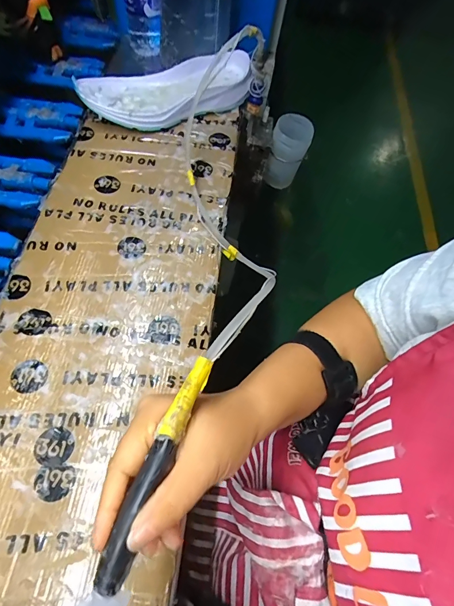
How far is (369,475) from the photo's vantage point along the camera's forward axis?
0.670 feet

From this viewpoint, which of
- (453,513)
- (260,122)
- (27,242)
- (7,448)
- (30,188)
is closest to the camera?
(453,513)

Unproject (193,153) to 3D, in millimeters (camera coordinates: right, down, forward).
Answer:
(-51, -229, 540)

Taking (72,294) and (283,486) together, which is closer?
(283,486)

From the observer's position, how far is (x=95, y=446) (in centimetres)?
33.0

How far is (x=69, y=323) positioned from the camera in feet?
1.26

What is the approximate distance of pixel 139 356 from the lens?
1.235ft

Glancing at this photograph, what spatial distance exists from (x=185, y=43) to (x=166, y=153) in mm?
202

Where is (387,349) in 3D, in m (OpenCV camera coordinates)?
(0.142, 0.041, 0.313)

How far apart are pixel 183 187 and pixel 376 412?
1.259 ft

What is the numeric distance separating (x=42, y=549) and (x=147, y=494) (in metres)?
0.18

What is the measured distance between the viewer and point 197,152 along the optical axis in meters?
0.54

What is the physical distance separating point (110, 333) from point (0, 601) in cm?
23.1

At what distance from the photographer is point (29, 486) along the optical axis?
0.31m

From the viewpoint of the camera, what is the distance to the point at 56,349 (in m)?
0.37

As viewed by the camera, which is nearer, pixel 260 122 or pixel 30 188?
pixel 30 188

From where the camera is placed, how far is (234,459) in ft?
0.69

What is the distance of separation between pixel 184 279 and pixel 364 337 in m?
0.21

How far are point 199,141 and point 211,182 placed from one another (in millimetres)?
88

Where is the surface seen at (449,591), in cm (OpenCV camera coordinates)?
(9.9, 12.8, 15.7)

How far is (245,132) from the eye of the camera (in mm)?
643

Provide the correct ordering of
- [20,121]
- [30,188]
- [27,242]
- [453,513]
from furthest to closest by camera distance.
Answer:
[20,121]
[30,188]
[27,242]
[453,513]

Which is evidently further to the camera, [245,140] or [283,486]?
[245,140]
